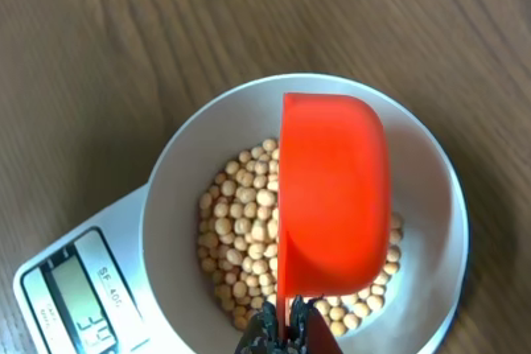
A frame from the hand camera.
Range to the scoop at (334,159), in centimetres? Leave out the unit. 9.7
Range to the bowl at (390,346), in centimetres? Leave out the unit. 15.4
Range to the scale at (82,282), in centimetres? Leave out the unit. 22.5
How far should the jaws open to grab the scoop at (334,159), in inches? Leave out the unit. 1.0
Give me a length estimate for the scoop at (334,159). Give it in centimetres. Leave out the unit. 5.0
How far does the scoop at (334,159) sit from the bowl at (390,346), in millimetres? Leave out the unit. 89
